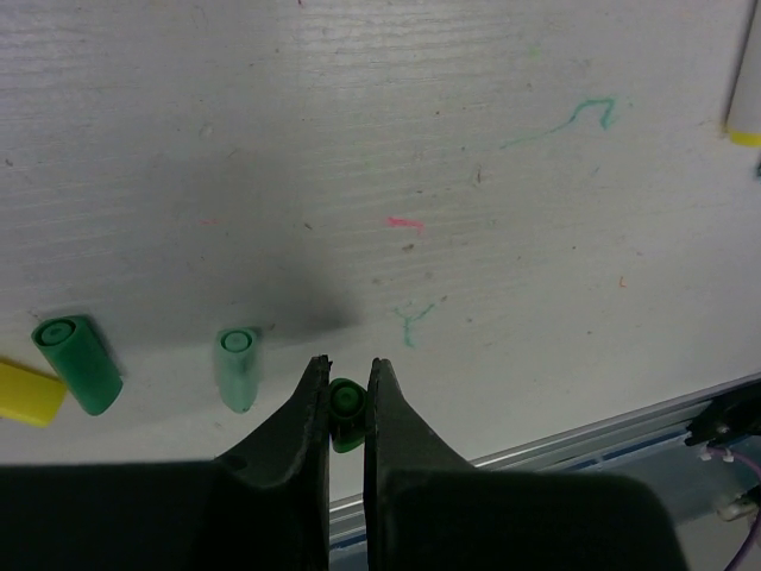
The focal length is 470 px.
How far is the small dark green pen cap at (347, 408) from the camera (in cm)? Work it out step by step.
Actual size: about 2.0 cm
Opposite edges: (347, 378), (347, 451)
Size in pixels = 451 - 378 = 73 px
Distance from the camera = focal length * actual size / size in pixels = 470 * 2.0 / 73 = 12.9 cm
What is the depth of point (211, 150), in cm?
10.3
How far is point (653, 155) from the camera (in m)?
0.148
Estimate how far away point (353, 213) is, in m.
0.127
